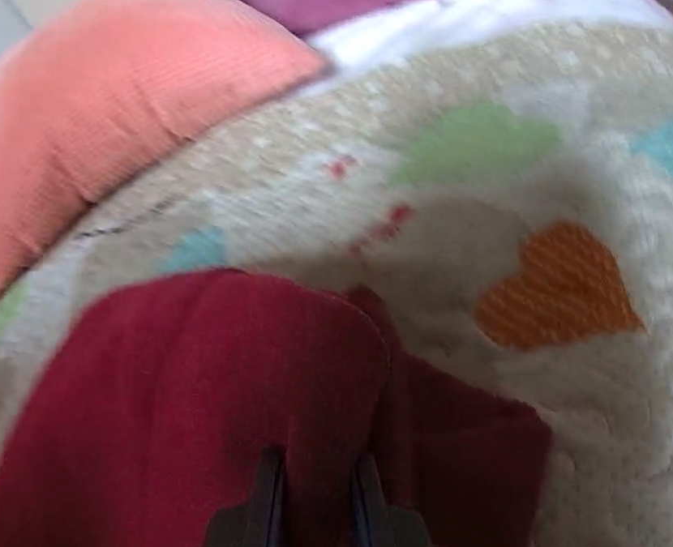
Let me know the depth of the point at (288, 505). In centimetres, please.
9.2 centimeters
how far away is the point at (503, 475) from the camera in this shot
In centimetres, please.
12.4 centimeters
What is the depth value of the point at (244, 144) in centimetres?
37.8 centimeters
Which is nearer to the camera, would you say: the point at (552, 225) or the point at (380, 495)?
the point at (380, 495)
